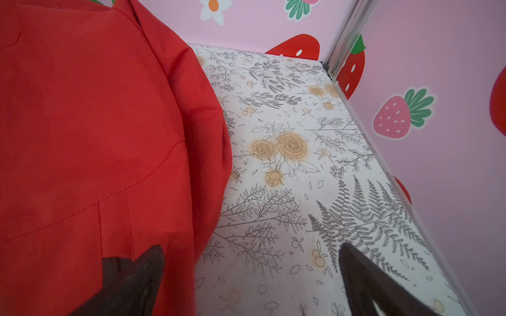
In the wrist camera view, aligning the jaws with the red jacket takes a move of 0.10m left and 0.05m up.
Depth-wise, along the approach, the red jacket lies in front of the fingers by 0.06m.
